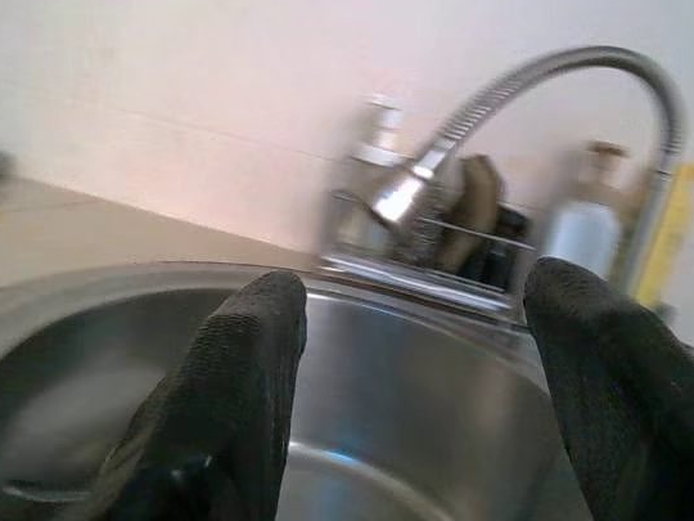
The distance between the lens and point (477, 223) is 47 centimeters.
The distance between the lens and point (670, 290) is 50 centimeters.
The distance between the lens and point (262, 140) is 58 centimeters.
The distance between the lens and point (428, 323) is 42 centimeters.
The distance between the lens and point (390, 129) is 54 centimeters.
